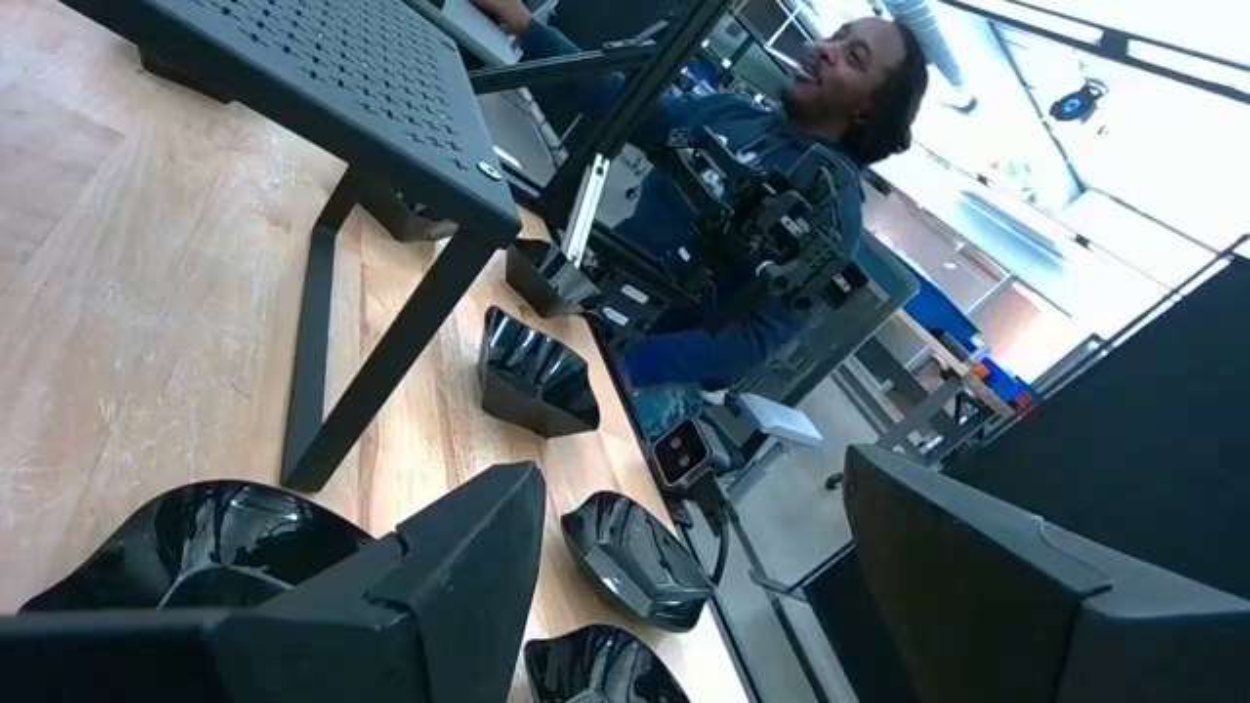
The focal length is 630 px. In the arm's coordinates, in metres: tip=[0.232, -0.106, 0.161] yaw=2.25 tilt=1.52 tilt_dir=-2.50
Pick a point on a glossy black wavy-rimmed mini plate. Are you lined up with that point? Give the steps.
Glossy black wavy-rimmed mini plate: at (645, 573)
Spot straight below the gripper: below the image
Error right in the image ~ 0.119 m
Error up in the image ~ 0.182 m
Image right, in the arm's axes = (cos(yaw), sin(yaw)) = (cos(2.25), sin(2.25)) = (-0.628, 0.778)
Image up, in the arm's axes = (-sin(yaw), cos(yaw)) = (-0.778, -0.628)
Move = error right * image right + error up * image up = 0.119 * (-0.628, 0.778) + 0.182 * (-0.778, -0.628) = (-0.216, -0.022) m
Target = tip + move = (0.232, -0.106) + (-0.216, -0.022) = (0.016, -0.128) m
Length of the move = sqrt((-0.216)**2 + (-0.022)**2) = 0.217 m
Lined up (within 0.02 m)? 0.217 >= 0.02, so no
